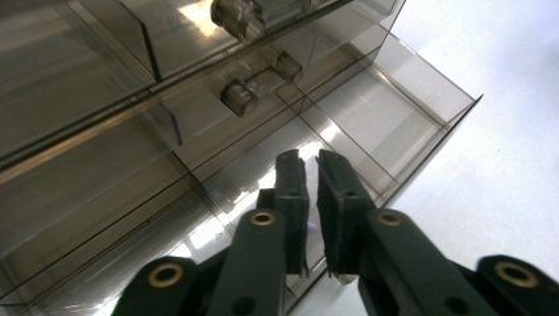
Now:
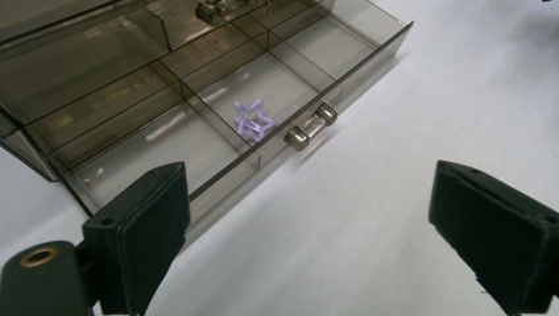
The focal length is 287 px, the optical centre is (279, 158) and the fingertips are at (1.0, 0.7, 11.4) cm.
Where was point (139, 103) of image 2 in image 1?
[136, 209]
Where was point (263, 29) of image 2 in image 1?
[299, 95]
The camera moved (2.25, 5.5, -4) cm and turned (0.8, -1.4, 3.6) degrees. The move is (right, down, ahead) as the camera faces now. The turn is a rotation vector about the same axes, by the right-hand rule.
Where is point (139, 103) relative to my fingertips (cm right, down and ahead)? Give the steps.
Same point in image 1: (136, 209)
Lens distortion: small
Corrected for the turn = (136, 209) rotated by (-0.8, 1.4, -3.6) degrees = (148, 221)
Disparity in y = 221 − 103 = 118 px
Pixels from centre = 221 − 158 = 63 px
Depth = (focal length × move down − pixels from centre × move ahead) ÷ disparity = (287 × 5.5 − 63 × (-4)) ÷ 118 = (1578.5 − (-252)) ÷ 118 = 1830.5 ÷ 118 = 15.5 cm
Right of the camera = (x − centre x) × depth ÷ focal length = (139 − 279) × 15.5 ÷ 287 = -7.6 cm
Down from the camera = (y − centre y) × depth ÷ focal length = (103 − 158) × 15.5 ÷ 287 = -3.0 cm
From the fingertips = (right, down, depth) − fingertips = (-7.6, -3.0, 15.5) − (1.0, 0.7, 11.4) = (-8.6, -3.7, 4.1) cm
If I closed now, would that point be between the fingertips? no
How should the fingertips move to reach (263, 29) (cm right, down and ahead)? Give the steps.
Same point in image 1: (299, 95)
Lens distortion: small
Corrected for the turn = (299, 95) rotated by (-0.8, 1.4, -3.6) degrees = (302, 98)
Disparity in y = 98 − 29 = 69 px
Pixels from centre = 98 − 158 = -60 px
Depth = (focal length × move down − pixels from centre × move ahead) ÷ disparity = (287 × 5.5 − (-60) × (-4)) ÷ 69 = (1578.5 − 240) ÷ 69 = 1338.5 ÷ 69 = 19.4 cm
Right of the camera = (x − centre x) × depth ÷ focal length = (263 − 279) × 19.4 ÷ 287 = -1.1 cm
Down from the camera = (y − centre y) × depth ÷ focal length = (29 − 158) × 19.4 ÷ 287 = -8.7 cm
From the fingertips = (right, down, depth) − fingertips = (-1.1, -8.7, 19.4) − (1.0, 0.7, 11.4) = (-2.1, -9.4, 8.0) cm
If I closed now, would that point be between the fingertips? no
